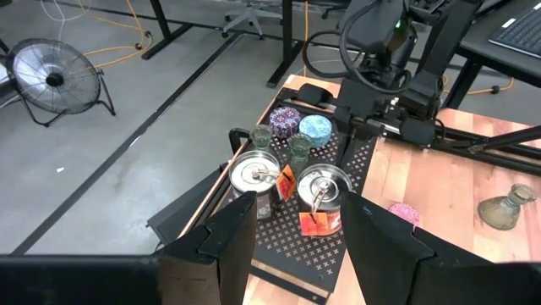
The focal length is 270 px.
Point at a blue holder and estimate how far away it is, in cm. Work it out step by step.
Location: (315, 128)
Endpoints: (306, 116), (327, 143)
Span in the image = sqrt((327 - 306)^2 + (143 - 116)^2) = 34 px
Actual span: about 6.8 cm
Depth = focal length * actual span / span in the image = 270 * 6.8 / 34 = 54.0 cm
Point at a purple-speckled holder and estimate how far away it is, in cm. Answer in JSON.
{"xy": [283, 121], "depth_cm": 54.0}
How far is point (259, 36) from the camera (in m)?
2.83
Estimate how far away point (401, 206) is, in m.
0.56
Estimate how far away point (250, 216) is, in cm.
8.7
